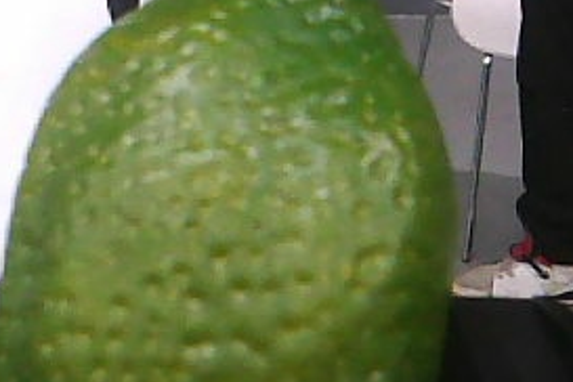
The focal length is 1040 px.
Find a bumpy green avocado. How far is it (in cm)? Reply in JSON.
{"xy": [221, 322], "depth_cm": 9.6}
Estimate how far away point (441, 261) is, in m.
0.11
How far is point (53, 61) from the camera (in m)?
0.69
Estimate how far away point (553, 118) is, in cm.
195.8
